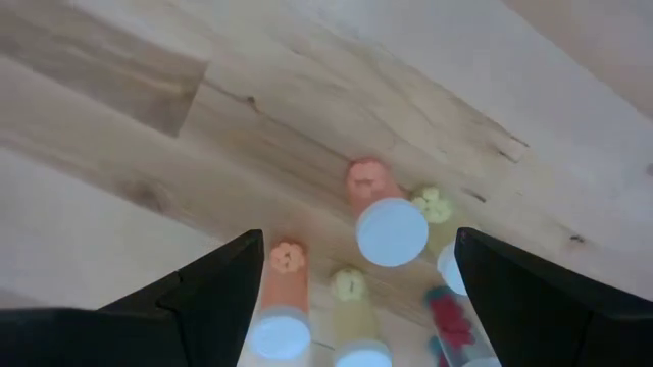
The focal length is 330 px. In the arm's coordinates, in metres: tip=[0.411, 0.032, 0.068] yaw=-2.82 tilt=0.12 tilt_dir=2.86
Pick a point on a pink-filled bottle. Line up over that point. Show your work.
Pink-filled bottle: at (393, 231)
Going straight down, the gripper lands at: (353, 222)
Offset right in the image: about 0.015 m
Offset up in the image: about -0.004 m
Image right, in the arm's axes = (cos(yaw), sin(yaw)) = (cos(-2.82), sin(-2.82)) = (-0.949, -0.316)
Image up, in the arm's axes = (-sin(yaw), cos(yaw)) = (0.316, -0.949)
Move = offset right * image right + offset up * image up = 0.015 * (-0.949, -0.316) + (-0.004) * (0.316, -0.949) = (-0.015, -0.001) m
Goal = tip + move = (0.411, 0.032) + (-0.015, -0.001) = (0.396, 0.031) m
Distance to move = sqrt((-0.015)^2 + (-0.001)^2) = 0.015 m
Already lined up (within 0.02 m)? 0.015 < 0.02, so yes
